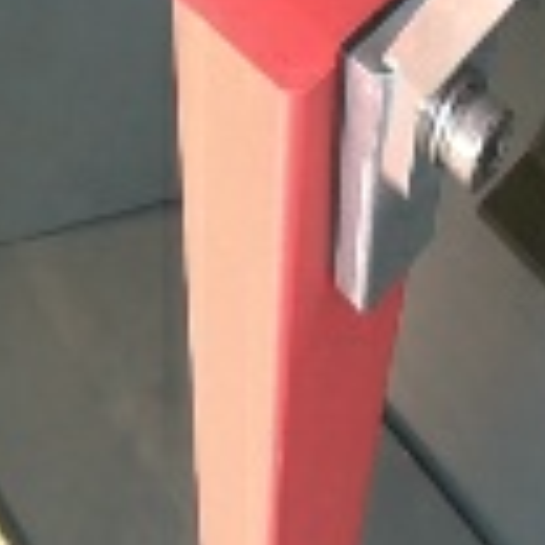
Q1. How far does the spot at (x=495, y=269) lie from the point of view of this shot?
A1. 46.1 cm

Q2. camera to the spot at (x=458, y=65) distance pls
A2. 10.6 cm

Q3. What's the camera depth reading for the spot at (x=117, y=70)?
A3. 52.8 cm

